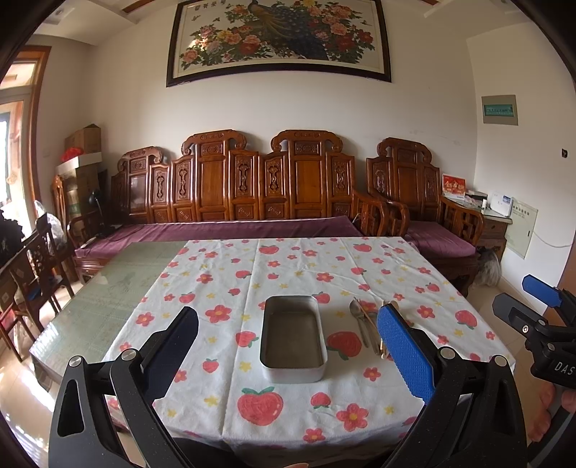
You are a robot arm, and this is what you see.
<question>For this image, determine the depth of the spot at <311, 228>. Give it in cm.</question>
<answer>About 137.1cm.</answer>
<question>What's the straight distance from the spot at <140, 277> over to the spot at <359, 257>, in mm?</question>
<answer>Approximately 816mm.</answer>
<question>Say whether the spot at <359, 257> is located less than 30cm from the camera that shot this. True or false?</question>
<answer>false</answer>
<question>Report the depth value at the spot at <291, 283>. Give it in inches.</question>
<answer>Maybe 26.1in.</answer>
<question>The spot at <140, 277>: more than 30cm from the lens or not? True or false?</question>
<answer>true</answer>
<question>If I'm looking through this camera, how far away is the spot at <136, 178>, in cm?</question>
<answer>150.4cm from the camera.</answer>
